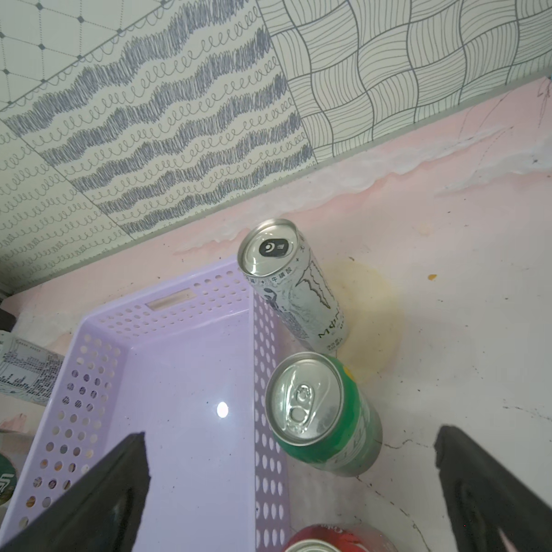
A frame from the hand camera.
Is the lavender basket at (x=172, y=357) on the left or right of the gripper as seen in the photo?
Left
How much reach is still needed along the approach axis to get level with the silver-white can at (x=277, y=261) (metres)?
0.148 m
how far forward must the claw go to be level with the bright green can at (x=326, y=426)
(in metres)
0.065 m
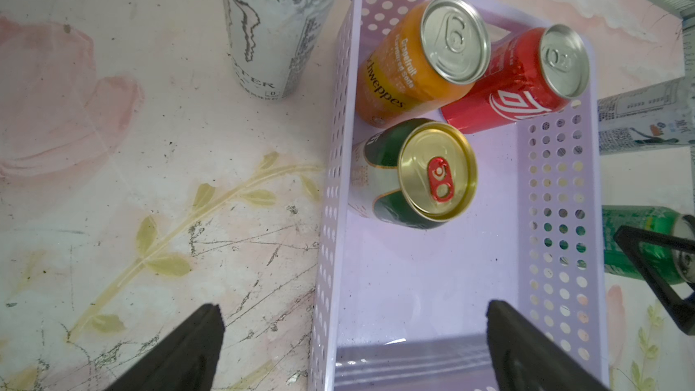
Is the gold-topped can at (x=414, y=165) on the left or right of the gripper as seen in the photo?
Right
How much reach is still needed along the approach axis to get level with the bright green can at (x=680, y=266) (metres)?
0.110 m
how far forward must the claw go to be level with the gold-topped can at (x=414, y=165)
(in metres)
0.078 m
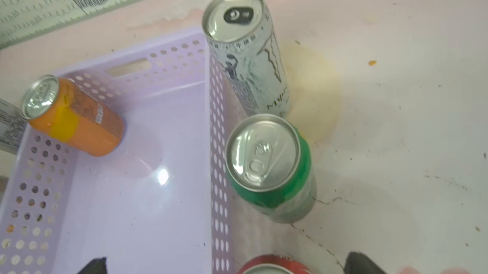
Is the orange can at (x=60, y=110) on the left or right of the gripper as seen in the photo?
Left
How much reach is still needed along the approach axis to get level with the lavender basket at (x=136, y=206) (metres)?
0.193 m
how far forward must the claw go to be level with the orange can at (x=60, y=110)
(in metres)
0.211 m
